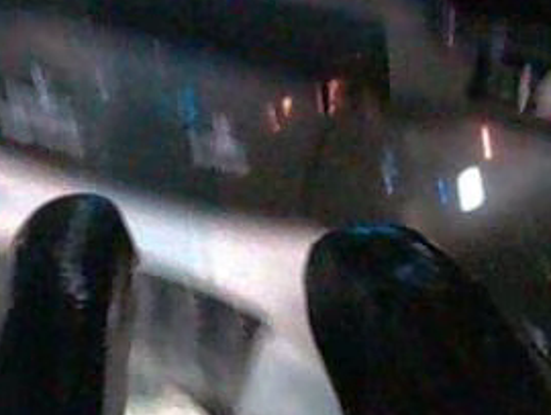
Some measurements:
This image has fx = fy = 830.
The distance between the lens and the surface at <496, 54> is 34 centimetres.
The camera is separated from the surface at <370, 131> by 37 centimetres.
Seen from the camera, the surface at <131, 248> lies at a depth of 10 centimetres.
